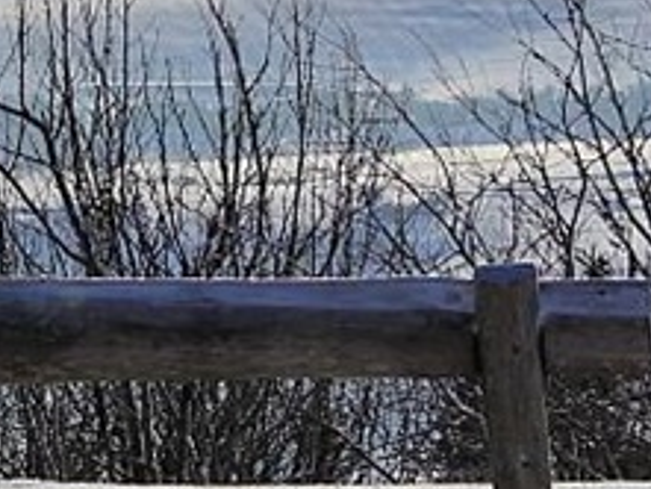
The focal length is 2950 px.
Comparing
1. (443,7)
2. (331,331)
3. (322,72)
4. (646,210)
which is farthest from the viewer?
(443,7)

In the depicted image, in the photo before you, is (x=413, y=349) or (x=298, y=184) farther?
(x=298, y=184)

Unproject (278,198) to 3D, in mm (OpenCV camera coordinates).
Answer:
(-276, -266, 17234)

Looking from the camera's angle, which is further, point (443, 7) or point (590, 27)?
point (443, 7)

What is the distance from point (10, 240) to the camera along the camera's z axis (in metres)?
17.3

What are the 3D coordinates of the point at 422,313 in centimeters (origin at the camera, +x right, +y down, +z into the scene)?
(22, 16, 687)

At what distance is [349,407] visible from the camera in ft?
55.9

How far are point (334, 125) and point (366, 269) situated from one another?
1.28 metres

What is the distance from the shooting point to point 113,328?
689cm

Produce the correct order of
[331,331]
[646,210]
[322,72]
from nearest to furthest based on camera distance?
[331,331]
[646,210]
[322,72]

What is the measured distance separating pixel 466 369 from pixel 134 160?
10.1m

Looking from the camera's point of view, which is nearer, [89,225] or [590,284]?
[590,284]

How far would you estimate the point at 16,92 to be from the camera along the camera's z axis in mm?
16359

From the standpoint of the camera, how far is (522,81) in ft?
58.2

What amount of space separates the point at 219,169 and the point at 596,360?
9668 millimetres

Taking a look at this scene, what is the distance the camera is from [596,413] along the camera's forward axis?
53.6 feet

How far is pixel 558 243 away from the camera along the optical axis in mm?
16867

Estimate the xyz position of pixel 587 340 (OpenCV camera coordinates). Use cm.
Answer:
(60, 22, 686)

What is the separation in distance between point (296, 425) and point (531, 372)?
9.47 m

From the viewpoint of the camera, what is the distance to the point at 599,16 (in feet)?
98.0

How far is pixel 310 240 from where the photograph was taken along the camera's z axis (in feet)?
55.3

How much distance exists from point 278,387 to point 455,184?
2059mm

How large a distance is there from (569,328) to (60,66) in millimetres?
9614
